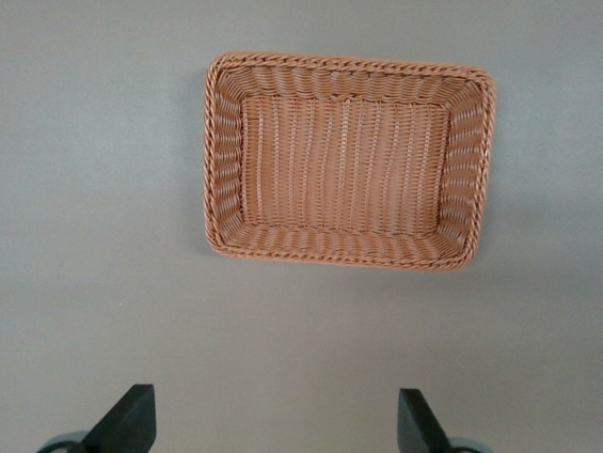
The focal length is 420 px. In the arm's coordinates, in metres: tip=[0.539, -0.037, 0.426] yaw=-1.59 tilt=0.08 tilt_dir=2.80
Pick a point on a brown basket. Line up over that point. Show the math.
Brown basket: pixel (344, 159)
Spot straight below the gripper: (302, 255)
Gap right in the image ≈ 0.057 m
Gap up in the image ≈ 0.122 m
Image right, in the arm's axes = (cos(yaw), sin(yaw)) = (cos(-1.59), sin(-1.59)) = (-0.019, -1.000)
Image up, in the arm's axes = (-sin(yaw), cos(yaw)) = (1.000, -0.019)
Move = gap right * image right + gap up * image up = 0.057 * (-0.019, -1.000) + 0.122 * (1.000, -0.019) = (0.121, -0.059) m
New position = tip + move = (0.539, -0.037) + (0.121, -0.059) = (0.660, -0.096) m
Distance to move = sqrt(0.121^2 + (-0.059)^2) = 0.135 m
Already lined up (within 0.02 m)? 0.135 >= 0.02, so no
